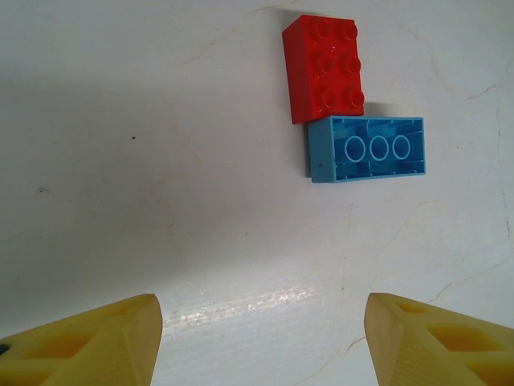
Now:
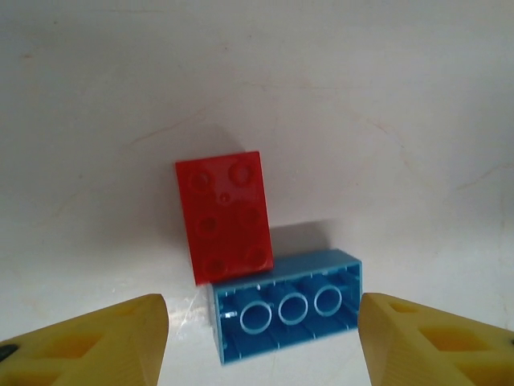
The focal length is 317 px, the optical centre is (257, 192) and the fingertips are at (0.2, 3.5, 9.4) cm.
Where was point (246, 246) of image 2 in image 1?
[348, 89]
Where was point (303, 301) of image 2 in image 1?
[385, 143]
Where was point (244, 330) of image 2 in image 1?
[347, 157]
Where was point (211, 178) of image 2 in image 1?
[326, 31]
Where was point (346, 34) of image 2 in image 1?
out of view
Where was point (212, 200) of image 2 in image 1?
[328, 47]
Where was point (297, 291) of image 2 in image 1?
[381, 135]
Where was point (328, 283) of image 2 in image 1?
[400, 133]
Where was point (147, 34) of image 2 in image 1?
out of view
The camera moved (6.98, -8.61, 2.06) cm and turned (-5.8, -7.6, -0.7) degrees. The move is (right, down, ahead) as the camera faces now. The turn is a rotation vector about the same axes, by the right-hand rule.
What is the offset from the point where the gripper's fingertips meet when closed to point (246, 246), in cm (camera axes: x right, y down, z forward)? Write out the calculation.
In image 1: (348, 89)
Lens distortion: small
Corrected for the turn = (348, 89) rotated by (5.8, 7.6, 0.7) degrees = (402, 47)
Shift in y = 47 − 246 = -199 px
Pixels from centre = 47 − 192 = -145 px
Depth = (focal length × move down − pixels from centre × move ahead) / shift = (317 × (-8.61) − (-145) × 2.06) / (-199) = (-2729.37 − (-298.7)) / (-199) = -2430.67 / (-199) = 12.2 cm
Right of the camera = (x − centre x) × depth / focal length = (246 − 257) × 12.2 / 317 = -0.4 cm
Down from the camera = (y − centre y) × depth / focal length = (246 − 192) × 12.2 / 317 = 2.1 cm
From the fingertips = (right, down, depth) − fingertips = (-0.4, 2.1, 12.2) − (0.2, 3.5, 9.4) = (-0.6, -1.4, 2.8) cm
Between the fingers? no
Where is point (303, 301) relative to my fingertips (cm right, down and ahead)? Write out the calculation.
In image 1: (385, 143)
Lens distortion: small
Corrected for the turn = (385, 143) rotated by (5.8, 7.6, 0.7) degrees = (441, 107)
Shift in y = 107 − 301 = -194 px
Pixels from centre = 107 − 192 = -85 px
Depth = (focal length × move down − pixels from centre × move ahead) / shift = (317 × (-8.61) − (-85) × 2.06) / (-194) = (-2729.37 − (-175.1)) / (-194) = -2554.27 / (-194) = 13.2 cm
Right of the camera = (x − centre x) × depth / focal length = (303 − 257) × 13.2 / 317 = 1.9 cm
Down from the camera = (y − centre y) × depth / focal length = (301 − 192) × 13.2 / 317 = 4.5 cm
From the fingertips = (right, down, depth) − fingertips = (1.9, 4.5, 13.2) − (0.2, 3.5, 9.4) = (1.7, 1.0, 3.8) cm
Between the fingers? no
